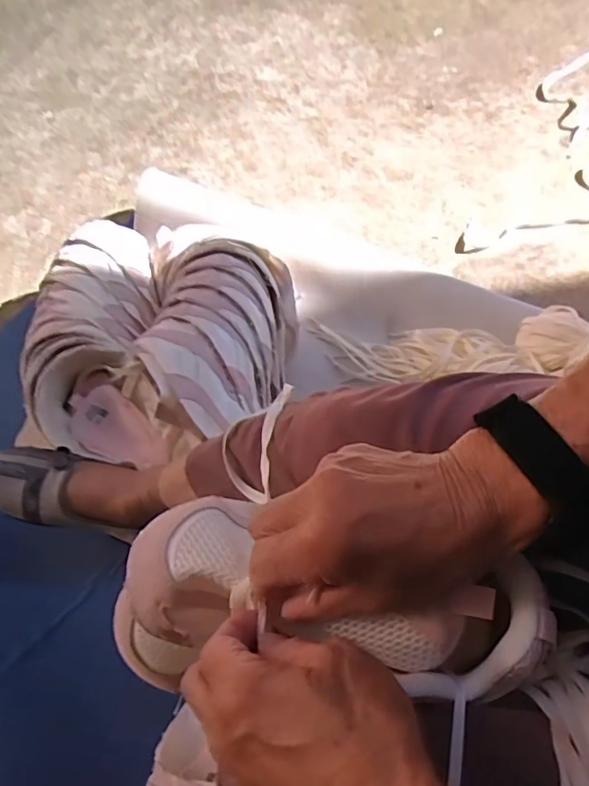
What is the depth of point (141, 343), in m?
0.628
